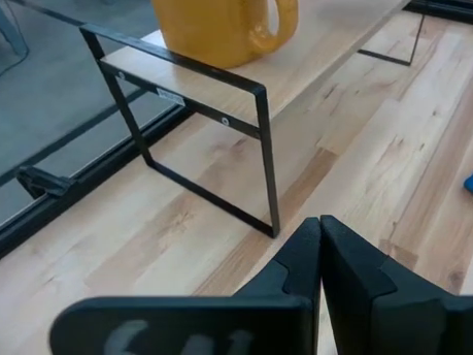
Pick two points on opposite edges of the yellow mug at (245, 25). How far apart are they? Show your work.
True size ≈ 11.6 cm
Opposite edges: (160, 25), (296, 25)
Size in the image = 296 - 160 = 136 px
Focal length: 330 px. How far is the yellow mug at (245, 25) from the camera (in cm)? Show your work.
Depth = focal length * true size / size in the image = 330 * 11.6 / 136 = 28.1 cm
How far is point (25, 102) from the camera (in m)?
2.01
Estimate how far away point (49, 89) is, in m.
2.10
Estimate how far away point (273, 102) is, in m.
0.27
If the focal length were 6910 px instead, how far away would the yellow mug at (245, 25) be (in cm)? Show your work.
Depth = focal length * true size / size in the image = 6910 * 11.6 / 136 = 589.4 cm
